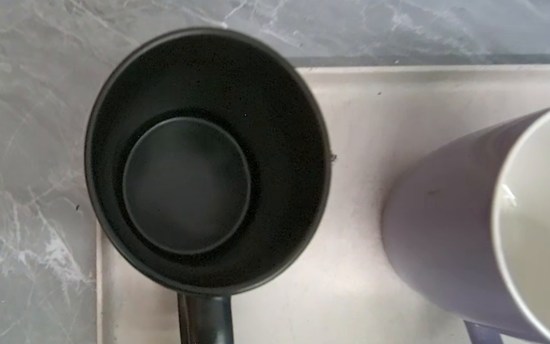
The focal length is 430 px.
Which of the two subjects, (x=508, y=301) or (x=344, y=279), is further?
(x=344, y=279)

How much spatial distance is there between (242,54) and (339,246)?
5.15 inches

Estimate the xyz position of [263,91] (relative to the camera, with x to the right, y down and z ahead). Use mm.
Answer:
(-6, -28, 170)

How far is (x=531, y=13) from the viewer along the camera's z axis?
299 mm

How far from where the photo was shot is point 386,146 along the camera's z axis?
0.263 meters

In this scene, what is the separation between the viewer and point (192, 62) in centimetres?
16.2

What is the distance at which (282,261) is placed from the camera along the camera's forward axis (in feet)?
0.468

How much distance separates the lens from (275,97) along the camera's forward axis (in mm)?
166

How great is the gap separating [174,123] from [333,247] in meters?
0.107

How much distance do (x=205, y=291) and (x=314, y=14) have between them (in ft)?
0.596

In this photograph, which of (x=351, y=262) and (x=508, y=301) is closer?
(x=508, y=301)

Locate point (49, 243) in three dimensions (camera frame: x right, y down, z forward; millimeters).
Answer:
(-120, 36, 208)

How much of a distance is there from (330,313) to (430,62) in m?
0.146

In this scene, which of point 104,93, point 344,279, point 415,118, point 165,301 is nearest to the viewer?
point 104,93

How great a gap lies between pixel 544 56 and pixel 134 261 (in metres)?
0.270

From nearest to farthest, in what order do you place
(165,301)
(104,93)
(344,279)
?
(104,93) → (165,301) → (344,279)

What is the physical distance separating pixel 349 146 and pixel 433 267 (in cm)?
7.7

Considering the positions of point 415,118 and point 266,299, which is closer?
point 266,299

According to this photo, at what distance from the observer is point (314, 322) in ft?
0.785

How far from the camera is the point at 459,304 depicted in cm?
20.5

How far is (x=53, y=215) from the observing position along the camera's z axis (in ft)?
0.689

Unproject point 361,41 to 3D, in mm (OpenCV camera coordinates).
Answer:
(45, -69, 270)

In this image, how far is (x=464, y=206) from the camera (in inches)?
7.40
